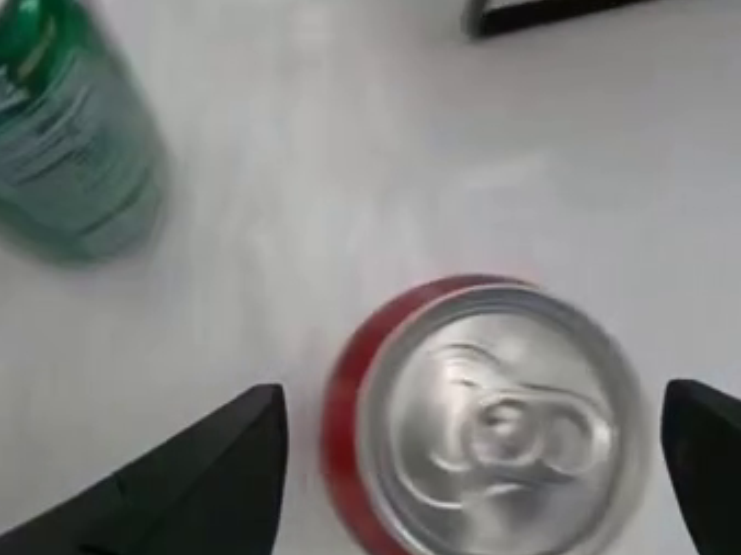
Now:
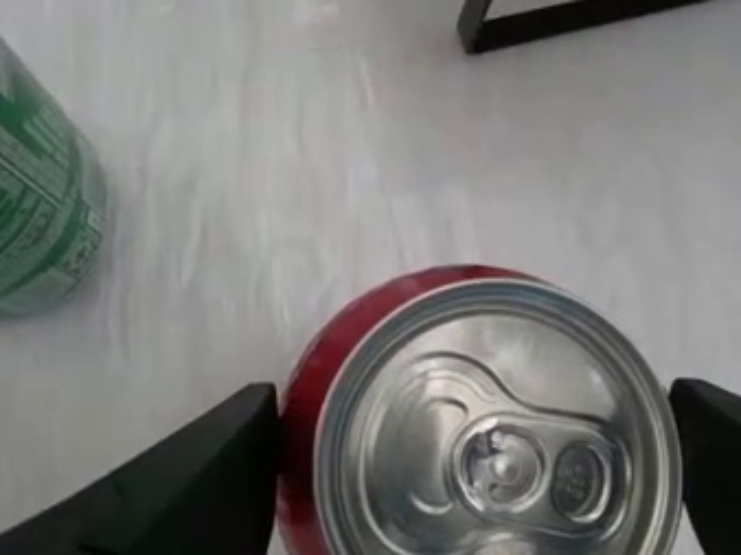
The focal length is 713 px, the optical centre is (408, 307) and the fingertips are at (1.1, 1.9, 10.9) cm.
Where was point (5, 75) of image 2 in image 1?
[109, 37]
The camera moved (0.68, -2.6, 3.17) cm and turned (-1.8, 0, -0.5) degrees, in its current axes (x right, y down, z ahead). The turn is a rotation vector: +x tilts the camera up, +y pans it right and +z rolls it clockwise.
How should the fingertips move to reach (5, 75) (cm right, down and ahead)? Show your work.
In image 1: (109, 37)
Lens distortion: small
With the camera's turn undone = (109, 37) rotated by (1.8, 0, 0.5) degrees = (108, 8)
Shift in x = 108 - 5 = 103 px
Pixels from centre = 108 - 408 = -300 px
Depth = (focal length × move right - pixels from centre × move ahead) / shift = (713 × 0.68 - (-300) × 3.17) / 103 = (484.84 - (-951)) / 103 = 1435.84 / 103 = 13.9 cm
Right of the camera = (x - centre x) × depth / focal length = (5 - 408) × 13.9 / 713 = -7.9 cm
Down from the camera = (y - centre y) × depth / focal length = (75 - 307) × 13.9 / 713 = -4.5 cm
From the fingertips = (right, down, depth) - fingertips = (-7.9, -4.5, 13.9) - (1.1, 1.9, 10.9) = (-9.0, -6.4, 3.0) cm
Between the fingers? no
